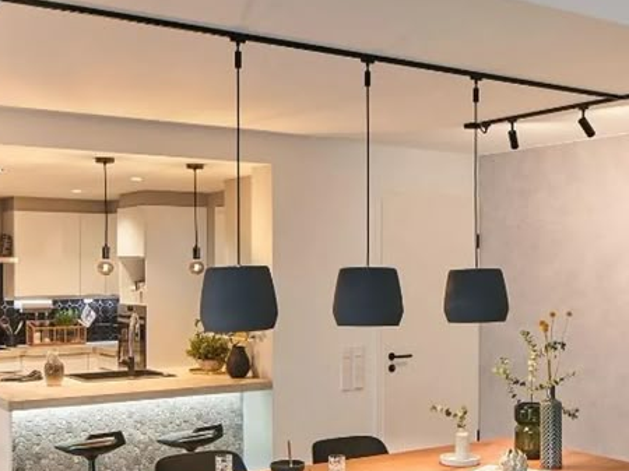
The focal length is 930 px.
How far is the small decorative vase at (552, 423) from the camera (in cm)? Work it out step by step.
Endpoints: (551, 387), (551, 470)
True size ≈ 36.4 cm
Size in the image = 470 - 387 = 83 px
Depth = focal length × true size / size in the image = 930 × 36.4 / 83 = 407.9 cm
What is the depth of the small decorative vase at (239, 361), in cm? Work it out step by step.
Endpoints: (238, 343), (238, 379)
True size ≈ 21.9 cm
Size in the image = 379 - 343 = 36 px
Depth = focal length × true size / size in the image = 930 × 21.9 / 36 = 565.8 cm
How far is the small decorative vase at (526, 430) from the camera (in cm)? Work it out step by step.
Endpoints: (528, 401), (528, 459)
True size ≈ 26.5 cm
Size in the image = 459 - 401 = 58 px
Depth = focal length × true size / size in the image = 930 × 26.5 / 58 = 424.9 cm
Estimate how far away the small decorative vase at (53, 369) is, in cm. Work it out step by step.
Endpoints: (53, 352), (53, 385)
True size ≈ 19.8 cm
Size in the image = 385 - 352 = 33 px
Depth = focal length × true size / size in the image = 930 × 19.8 / 33 = 558.0 cm
